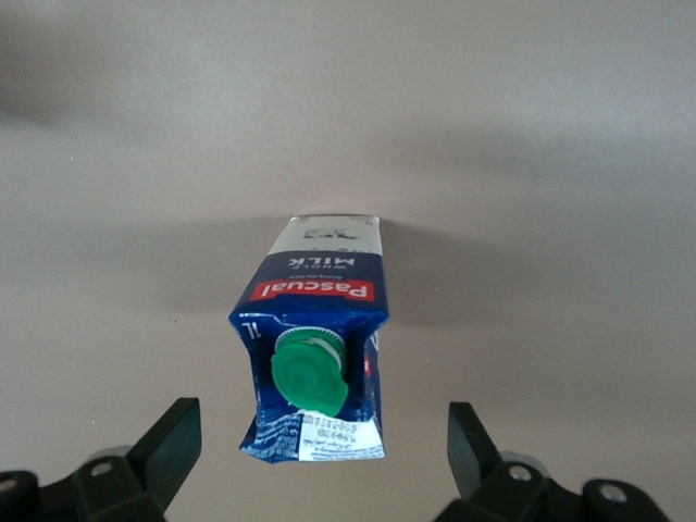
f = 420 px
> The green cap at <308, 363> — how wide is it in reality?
2.9 cm
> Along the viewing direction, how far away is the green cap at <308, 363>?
16.8 cm
